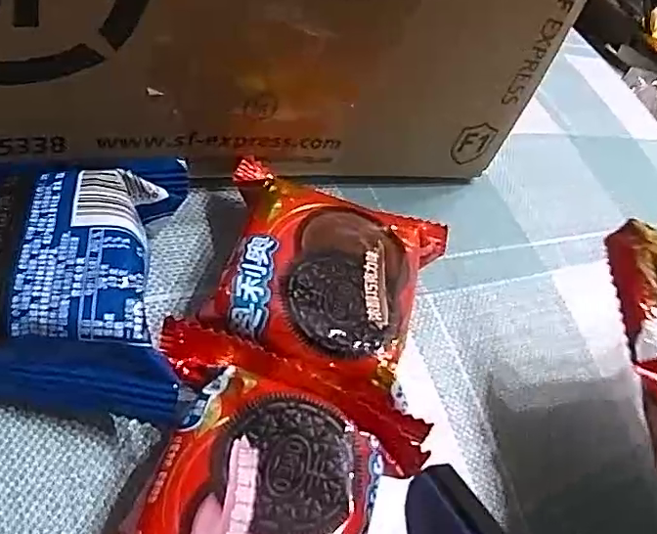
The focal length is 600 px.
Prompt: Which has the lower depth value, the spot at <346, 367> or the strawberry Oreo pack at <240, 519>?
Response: the strawberry Oreo pack at <240, 519>

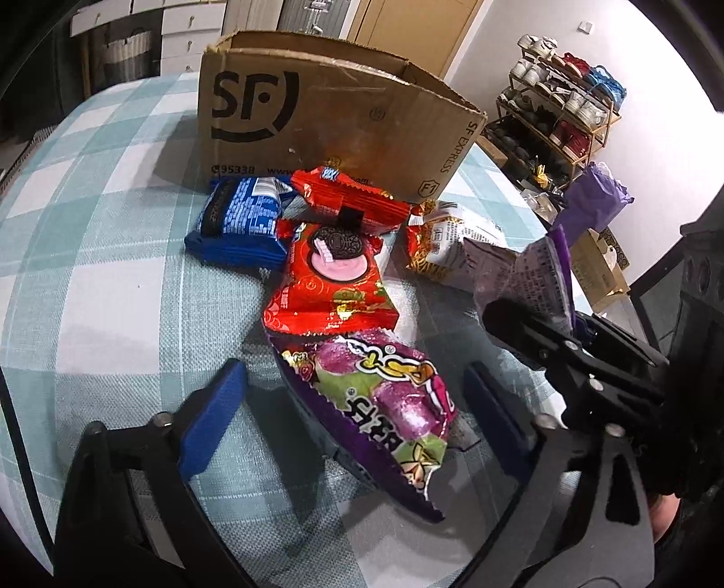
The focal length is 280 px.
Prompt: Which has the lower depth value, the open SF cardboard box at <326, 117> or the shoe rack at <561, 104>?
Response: the open SF cardboard box

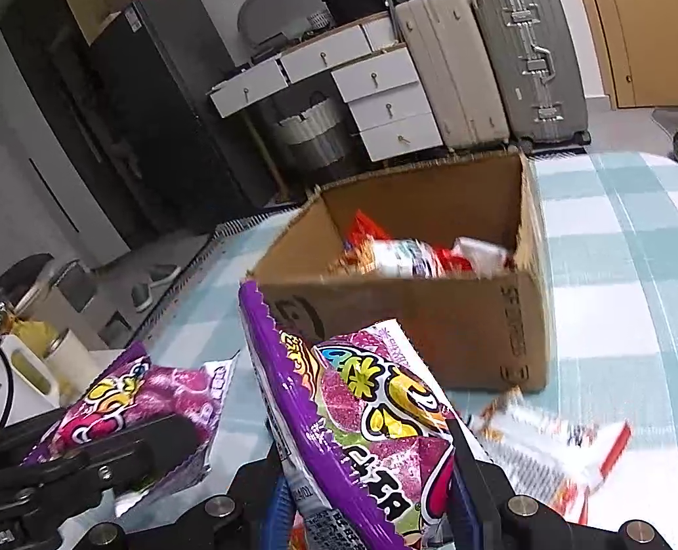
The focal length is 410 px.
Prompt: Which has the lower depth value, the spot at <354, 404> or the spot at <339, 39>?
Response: the spot at <354, 404>

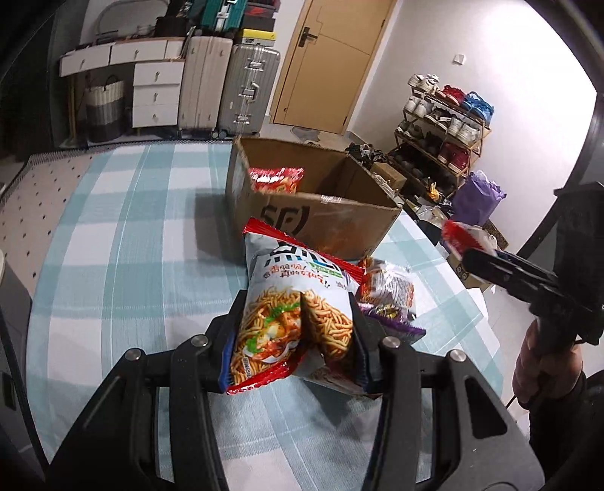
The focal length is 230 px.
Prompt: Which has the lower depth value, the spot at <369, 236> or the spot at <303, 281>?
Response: the spot at <303, 281>

